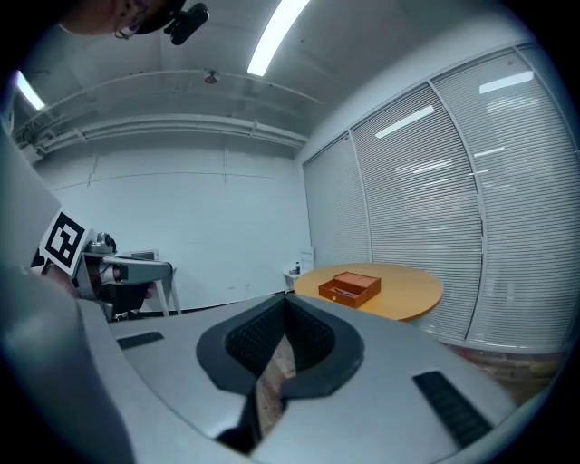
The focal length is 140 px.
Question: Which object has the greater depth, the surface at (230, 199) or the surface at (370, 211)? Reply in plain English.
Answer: Comparing how far the surface at (230, 199) and the surface at (370, 211) are from the camera, the farther is the surface at (230, 199).

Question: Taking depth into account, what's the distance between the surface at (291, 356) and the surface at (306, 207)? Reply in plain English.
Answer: In the real scene, the surface at (291, 356) and the surface at (306, 207) are separated by 7.4 feet, point to point.

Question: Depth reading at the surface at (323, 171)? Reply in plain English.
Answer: The surface at (323, 171) sits 6.8 feet from the camera.

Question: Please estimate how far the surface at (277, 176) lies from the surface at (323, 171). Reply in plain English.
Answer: The distance from the surface at (277, 176) to the surface at (323, 171) is 3.0 feet.

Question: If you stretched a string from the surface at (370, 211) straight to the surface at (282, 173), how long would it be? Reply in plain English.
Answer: Straight-line distance, the surface at (370, 211) to the surface at (282, 173): 6.0 feet.

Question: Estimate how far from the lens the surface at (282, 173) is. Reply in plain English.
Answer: Seen from the camera, the surface at (282, 173) lies at a depth of 8.5 feet.

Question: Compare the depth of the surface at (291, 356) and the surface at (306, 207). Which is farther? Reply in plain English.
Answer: Ranking the surface at (291, 356) and the surface at (306, 207) by depth, the farther comes out as the surface at (306, 207).

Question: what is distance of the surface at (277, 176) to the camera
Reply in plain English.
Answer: The surface at (277, 176) sits 8.4 feet from the camera.

